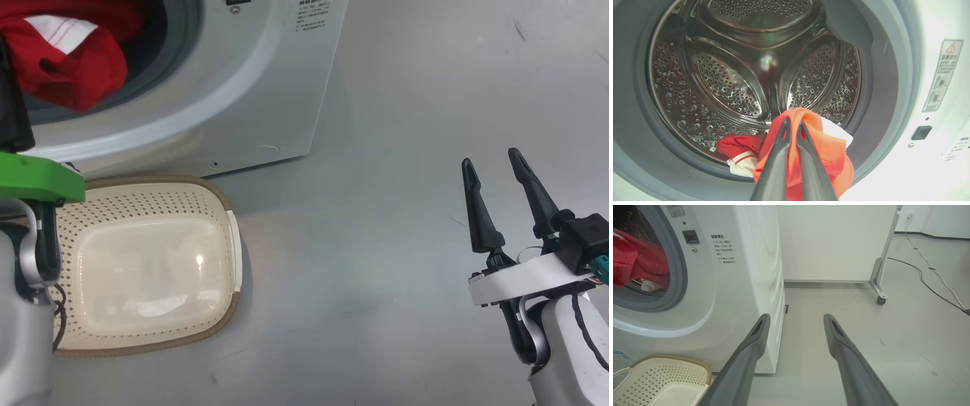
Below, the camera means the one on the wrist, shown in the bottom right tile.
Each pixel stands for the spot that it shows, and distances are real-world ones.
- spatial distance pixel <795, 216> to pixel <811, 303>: 48.3 cm.
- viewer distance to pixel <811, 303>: 87.0 cm.
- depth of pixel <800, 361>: 56.4 cm.
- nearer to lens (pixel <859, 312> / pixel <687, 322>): Pixel <687, 322>.
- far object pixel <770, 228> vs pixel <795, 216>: Pixel <795, 216>.
